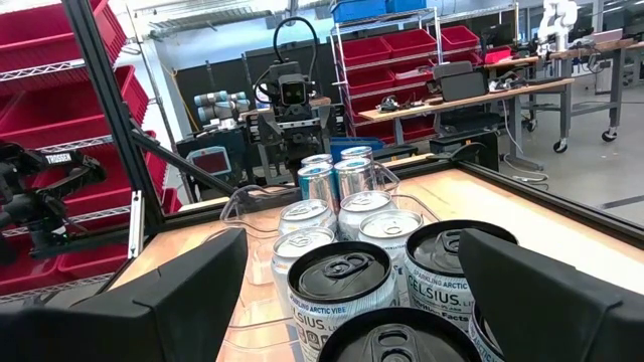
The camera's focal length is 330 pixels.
How far does the camera sit from point (x=292, y=112) (centimeters)?
Answer: 59
what is the distance from camera to point (x=597, y=149) minus the distance to point (x=302, y=328)
(Unit: centimeters)
Answer: 297
Of the two, point (x=64, y=42) and point (x=579, y=175), which is closest to the camera?
Answer: point (x=64, y=42)
Give me the range from the camera to point (x=471, y=43). (Unit: centimeters)
Answer: 347
how far is it point (x=292, y=112) to point (x=579, y=175)
(Unit: centimeters)
Answer: 296
What depth would a depth sensor at the camera report for point (x=508, y=79) (centimeters)?
Answer: 290
